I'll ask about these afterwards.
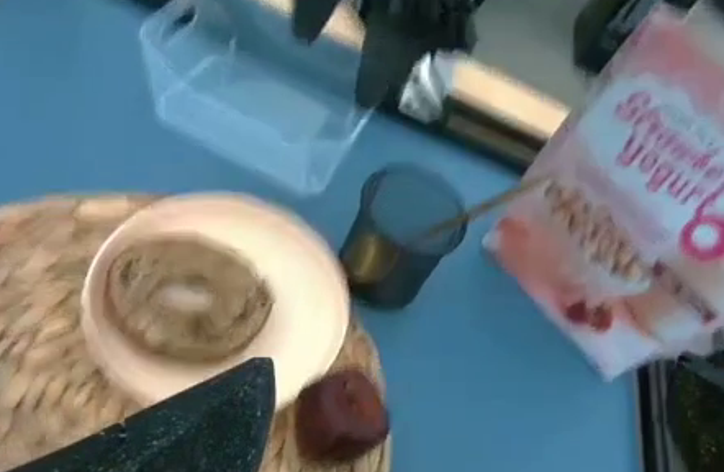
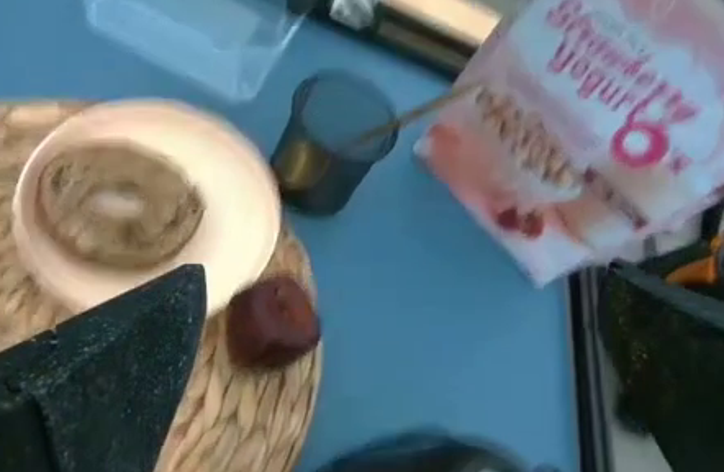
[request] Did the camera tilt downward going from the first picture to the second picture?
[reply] Yes
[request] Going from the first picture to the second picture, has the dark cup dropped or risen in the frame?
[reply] Risen
